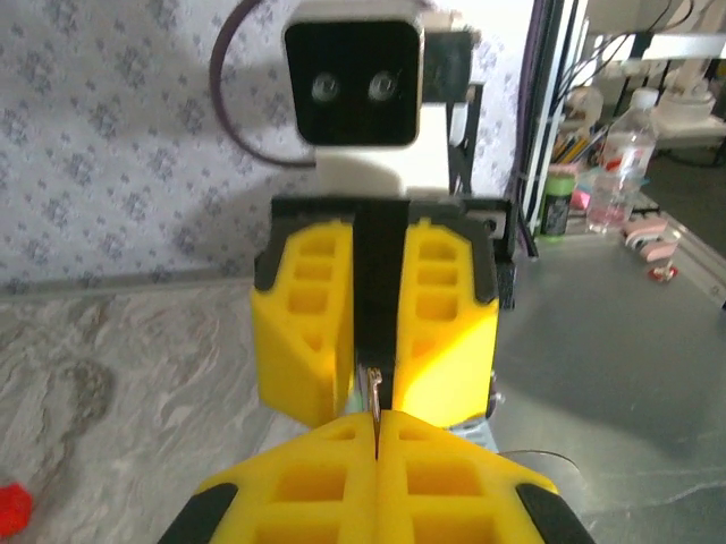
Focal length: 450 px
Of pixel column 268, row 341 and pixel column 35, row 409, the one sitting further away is pixel column 35, row 409.
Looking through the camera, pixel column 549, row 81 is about 590 millimeters away.
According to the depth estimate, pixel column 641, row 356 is 538 millimeters from the camera.
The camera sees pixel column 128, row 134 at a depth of 604 millimeters.
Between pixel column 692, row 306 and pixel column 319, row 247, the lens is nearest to pixel column 319, row 247.
